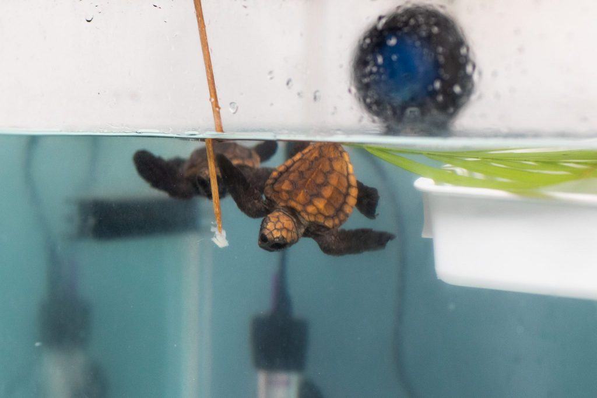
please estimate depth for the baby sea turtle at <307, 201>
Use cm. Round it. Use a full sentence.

The range from the camera to the baby sea turtle at <307, 201> is 23 centimeters.

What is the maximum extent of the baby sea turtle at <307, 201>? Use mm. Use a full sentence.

Taking its longest dimension, the baby sea turtle at <307, 201> measures about 80 millimeters.

